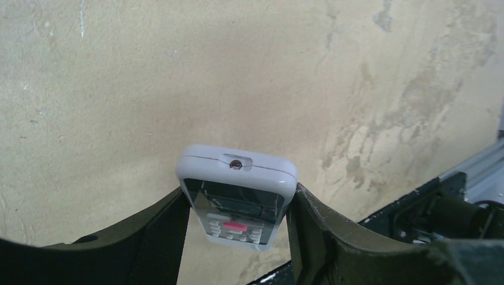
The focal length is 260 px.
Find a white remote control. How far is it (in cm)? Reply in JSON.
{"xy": [238, 183], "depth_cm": 10.5}
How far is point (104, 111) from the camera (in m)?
0.173
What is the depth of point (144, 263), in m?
0.083
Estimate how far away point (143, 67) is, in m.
0.178
